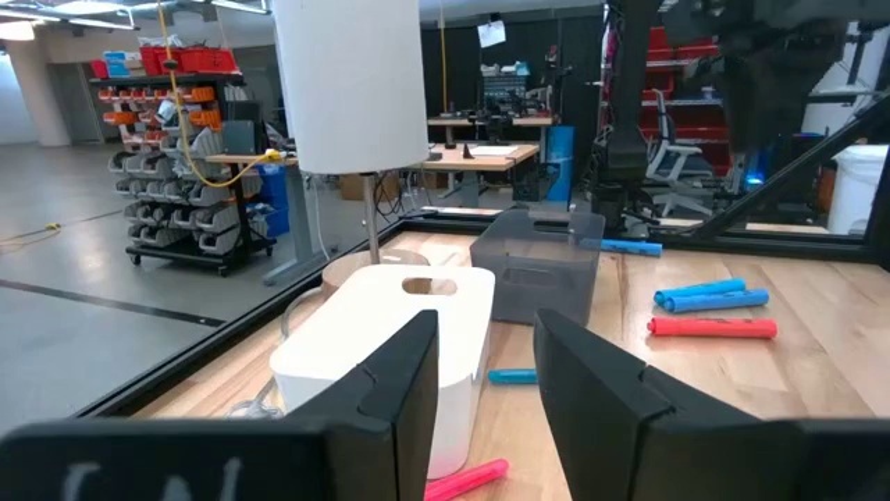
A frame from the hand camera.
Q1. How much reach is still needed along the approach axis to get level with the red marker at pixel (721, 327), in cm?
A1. It's 30 cm.

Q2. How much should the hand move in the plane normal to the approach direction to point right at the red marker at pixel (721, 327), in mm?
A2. It's 265 mm right and 169 mm down in the gripper's frame.

